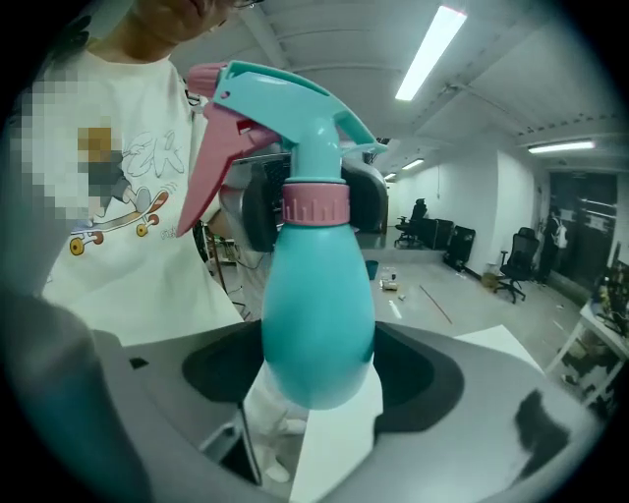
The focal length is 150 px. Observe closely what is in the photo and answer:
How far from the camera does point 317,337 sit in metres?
0.069

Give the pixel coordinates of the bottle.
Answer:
[316,324]

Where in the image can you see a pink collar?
(314, 203)
